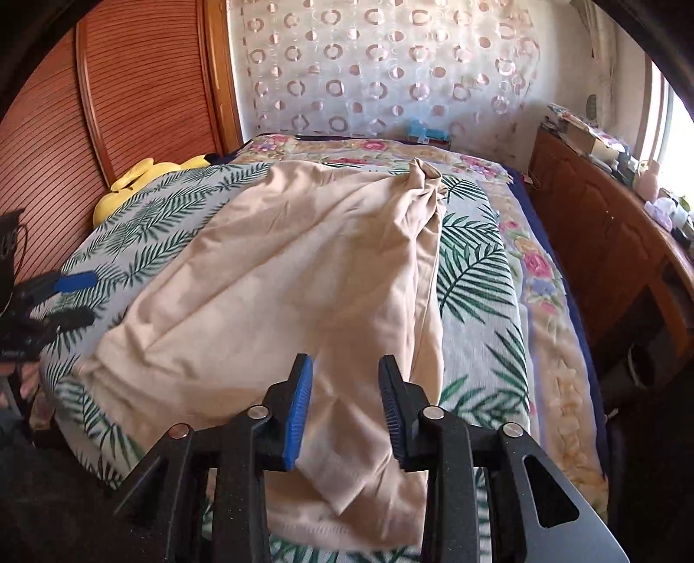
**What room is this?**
A bedroom

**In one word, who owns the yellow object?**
Unknown

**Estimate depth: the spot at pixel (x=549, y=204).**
approx. 1262 millimeters

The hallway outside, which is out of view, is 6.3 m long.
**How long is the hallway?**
The hallway is 6.3 m long.

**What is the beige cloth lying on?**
The beige cloth is lying on a sheet with a green leaf pattern.

